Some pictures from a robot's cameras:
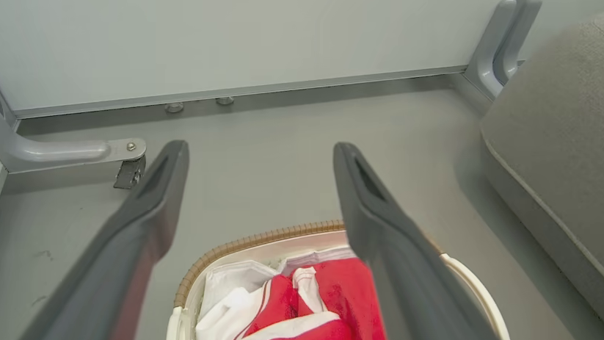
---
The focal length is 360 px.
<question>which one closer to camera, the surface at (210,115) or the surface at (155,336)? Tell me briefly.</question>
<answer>The surface at (155,336).</answer>
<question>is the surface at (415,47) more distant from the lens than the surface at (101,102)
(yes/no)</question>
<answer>Yes.</answer>
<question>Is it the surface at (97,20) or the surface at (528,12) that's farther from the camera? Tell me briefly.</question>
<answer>The surface at (528,12) is the more distant one.</answer>
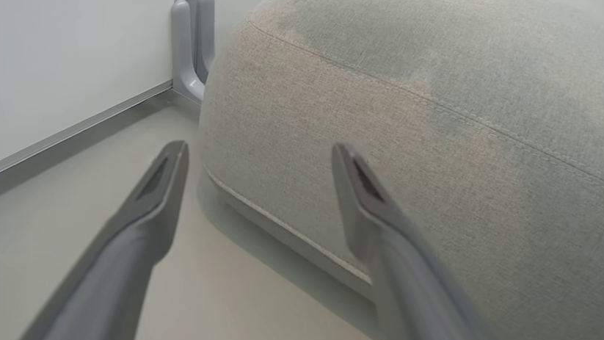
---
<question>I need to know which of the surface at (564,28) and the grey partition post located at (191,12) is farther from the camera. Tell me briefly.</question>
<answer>The grey partition post located at (191,12).</answer>
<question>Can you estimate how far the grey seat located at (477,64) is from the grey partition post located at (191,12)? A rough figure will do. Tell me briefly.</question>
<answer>Estimated: 0.52 meters.</answer>
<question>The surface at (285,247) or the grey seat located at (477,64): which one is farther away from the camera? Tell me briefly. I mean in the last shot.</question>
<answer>The surface at (285,247) lies farther out.</answer>
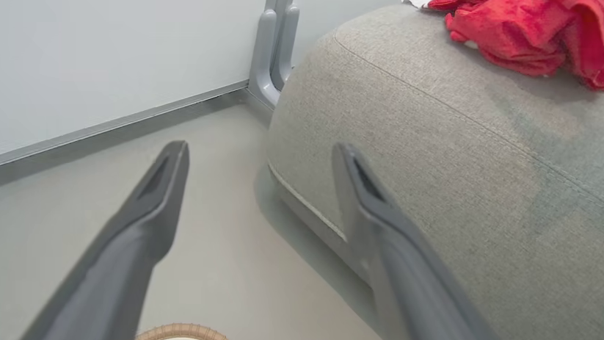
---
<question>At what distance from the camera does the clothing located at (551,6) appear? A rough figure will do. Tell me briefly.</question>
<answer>The depth is 0.36 meters.</answer>
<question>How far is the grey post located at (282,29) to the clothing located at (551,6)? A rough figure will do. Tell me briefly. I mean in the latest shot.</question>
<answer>They're about 0.50 meters apart.</answer>
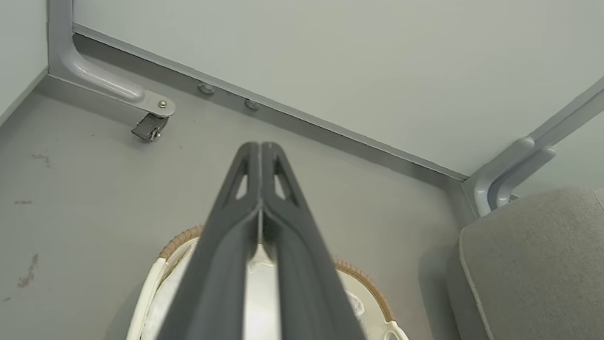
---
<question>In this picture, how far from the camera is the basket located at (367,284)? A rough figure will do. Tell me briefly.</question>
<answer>Roughly 0.48 meters from the viewpoint.</answer>
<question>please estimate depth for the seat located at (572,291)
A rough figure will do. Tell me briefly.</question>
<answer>I'd say 0.51 meters.</answer>
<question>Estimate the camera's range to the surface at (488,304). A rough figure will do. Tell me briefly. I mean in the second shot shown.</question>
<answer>0.36 meters from the camera.</answer>
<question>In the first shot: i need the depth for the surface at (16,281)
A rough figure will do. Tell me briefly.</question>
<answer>I'd estimate 0.47 meters.</answer>
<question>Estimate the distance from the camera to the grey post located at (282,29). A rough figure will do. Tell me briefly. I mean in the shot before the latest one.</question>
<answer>I'd estimate 0.74 meters.</answer>
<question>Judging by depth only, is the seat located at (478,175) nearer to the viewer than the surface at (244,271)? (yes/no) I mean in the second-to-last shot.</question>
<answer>Yes.</answer>
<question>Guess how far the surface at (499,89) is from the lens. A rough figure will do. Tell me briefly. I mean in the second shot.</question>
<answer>Roughly 0.33 meters from the viewpoint.</answer>
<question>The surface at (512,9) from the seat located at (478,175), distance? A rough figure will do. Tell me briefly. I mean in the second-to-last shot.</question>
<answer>Estimated: 0.17 meters.</answer>
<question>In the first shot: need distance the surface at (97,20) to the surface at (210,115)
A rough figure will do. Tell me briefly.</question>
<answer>I get 0.30 meters.</answer>
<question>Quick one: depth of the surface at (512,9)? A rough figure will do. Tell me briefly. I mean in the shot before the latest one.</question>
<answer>About 0.37 meters.</answer>
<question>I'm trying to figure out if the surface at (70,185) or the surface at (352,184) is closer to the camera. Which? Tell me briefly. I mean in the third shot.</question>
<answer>Going with the surface at (352,184).</answer>
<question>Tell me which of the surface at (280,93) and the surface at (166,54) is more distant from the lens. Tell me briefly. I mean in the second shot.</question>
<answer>Probably the surface at (166,54).</answer>
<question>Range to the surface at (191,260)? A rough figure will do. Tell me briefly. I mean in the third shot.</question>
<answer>The surface at (191,260) sits about 0.53 meters away.</answer>
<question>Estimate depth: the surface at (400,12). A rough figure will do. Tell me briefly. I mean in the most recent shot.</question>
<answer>I'd estimate 0.60 meters.</answer>
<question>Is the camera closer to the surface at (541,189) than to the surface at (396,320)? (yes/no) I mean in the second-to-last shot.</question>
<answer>No.</answer>
